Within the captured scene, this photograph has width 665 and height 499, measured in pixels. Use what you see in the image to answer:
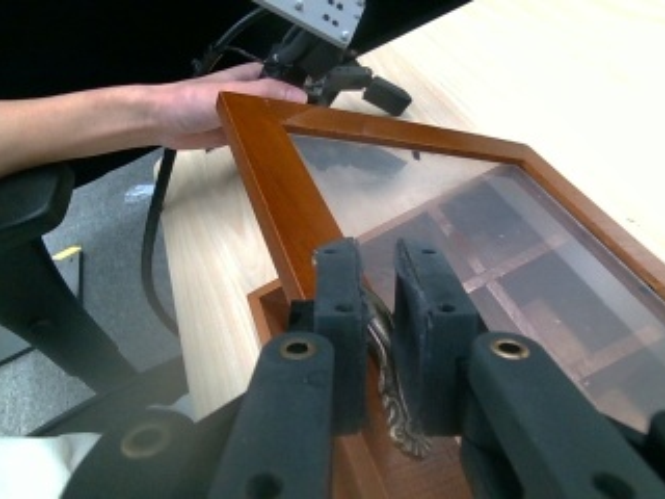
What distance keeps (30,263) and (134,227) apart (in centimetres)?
124.3

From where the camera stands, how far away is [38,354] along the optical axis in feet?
4.40

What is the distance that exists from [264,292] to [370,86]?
0.697ft

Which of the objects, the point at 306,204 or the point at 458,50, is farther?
the point at 458,50

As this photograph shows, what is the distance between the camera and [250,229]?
396 mm

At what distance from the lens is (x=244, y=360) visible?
1.047 ft

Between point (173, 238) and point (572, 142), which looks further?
point (173, 238)

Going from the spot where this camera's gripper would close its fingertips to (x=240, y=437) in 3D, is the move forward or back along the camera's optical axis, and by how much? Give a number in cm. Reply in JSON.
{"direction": "back", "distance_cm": 5.8}

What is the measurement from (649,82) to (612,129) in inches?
2.45

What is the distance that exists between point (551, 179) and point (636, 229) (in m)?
0.07

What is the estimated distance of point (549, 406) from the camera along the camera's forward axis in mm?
59

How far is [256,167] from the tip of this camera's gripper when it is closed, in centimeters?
10.1

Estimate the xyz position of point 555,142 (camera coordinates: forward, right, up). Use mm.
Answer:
(353, 176, 84)

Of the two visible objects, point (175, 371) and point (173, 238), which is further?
point (175, 371)

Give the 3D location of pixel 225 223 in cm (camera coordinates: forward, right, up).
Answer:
(41.0, -9.7, 2.4)

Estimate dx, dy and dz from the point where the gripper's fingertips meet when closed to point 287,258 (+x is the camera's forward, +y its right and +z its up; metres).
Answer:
(0.045, -0.025, 0.005)

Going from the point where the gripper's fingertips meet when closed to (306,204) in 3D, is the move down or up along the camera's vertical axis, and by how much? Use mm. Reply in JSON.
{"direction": "up", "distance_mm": 27}

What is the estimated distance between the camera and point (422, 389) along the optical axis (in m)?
0.08

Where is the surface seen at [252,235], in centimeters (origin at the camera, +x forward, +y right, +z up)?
(39.0, -6.9, 1.2)

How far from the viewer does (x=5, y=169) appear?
0.36 m

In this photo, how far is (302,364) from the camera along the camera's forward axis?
68 millimetres

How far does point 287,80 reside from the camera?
335mm

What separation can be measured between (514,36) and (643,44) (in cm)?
11.2

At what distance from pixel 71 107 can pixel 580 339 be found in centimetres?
38.3

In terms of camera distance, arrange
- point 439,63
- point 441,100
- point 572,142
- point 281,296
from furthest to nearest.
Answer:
point 439,63, point 441,100, point 572,142, point 281,296

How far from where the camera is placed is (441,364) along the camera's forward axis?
3.15 inches

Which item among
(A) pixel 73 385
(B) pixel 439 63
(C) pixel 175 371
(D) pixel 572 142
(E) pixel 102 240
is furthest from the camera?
(E) pixel 102 240
